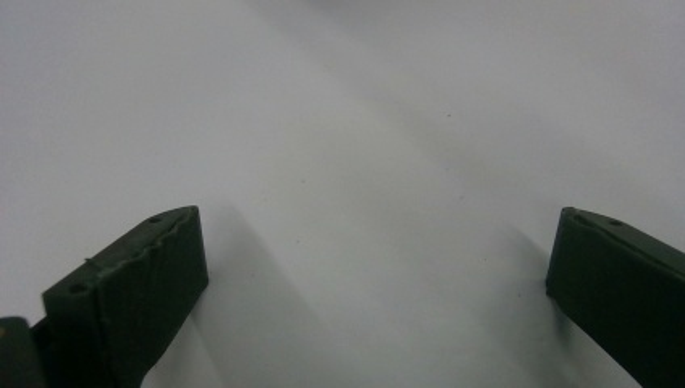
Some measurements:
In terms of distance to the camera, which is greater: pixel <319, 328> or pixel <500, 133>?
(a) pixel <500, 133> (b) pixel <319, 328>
(a) pixel <500, 133>
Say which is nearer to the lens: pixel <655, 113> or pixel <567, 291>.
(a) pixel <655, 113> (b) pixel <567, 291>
(b) pixel <567, 291>
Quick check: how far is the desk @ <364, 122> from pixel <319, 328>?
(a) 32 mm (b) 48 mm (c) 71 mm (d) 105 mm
(c) 71 mm
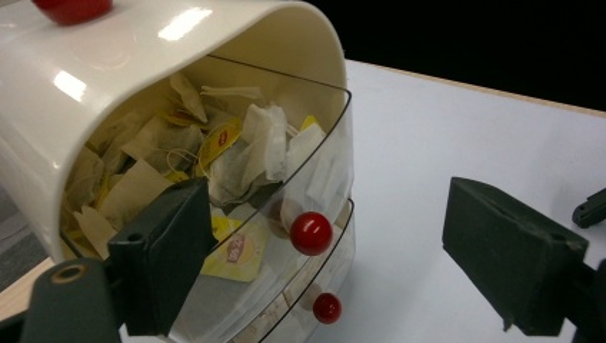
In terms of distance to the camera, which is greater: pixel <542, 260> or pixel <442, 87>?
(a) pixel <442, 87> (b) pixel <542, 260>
(a) pixel <442, 87>
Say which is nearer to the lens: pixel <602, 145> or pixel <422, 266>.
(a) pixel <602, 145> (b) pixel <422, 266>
(b) pixel <422, 266>
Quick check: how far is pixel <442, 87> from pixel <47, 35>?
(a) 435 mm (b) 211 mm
(a) 435 mm
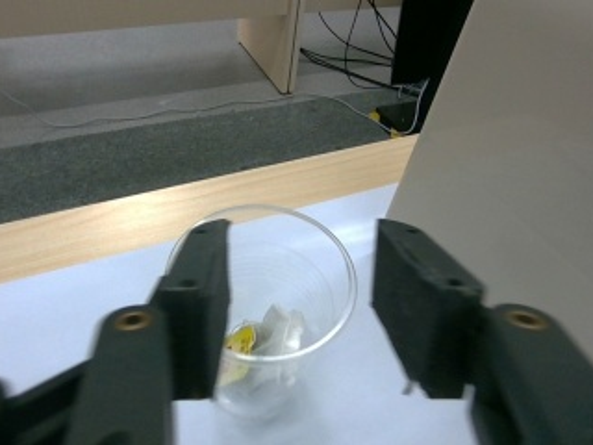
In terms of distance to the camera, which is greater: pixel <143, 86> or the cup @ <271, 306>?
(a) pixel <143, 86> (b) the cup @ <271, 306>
(a) pixel <143, 86>
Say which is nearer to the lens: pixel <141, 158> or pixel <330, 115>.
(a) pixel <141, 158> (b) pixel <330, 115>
(a) pixel <141, 158>
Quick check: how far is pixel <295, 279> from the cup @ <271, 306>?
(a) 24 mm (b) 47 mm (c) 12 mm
(a) 24 mm
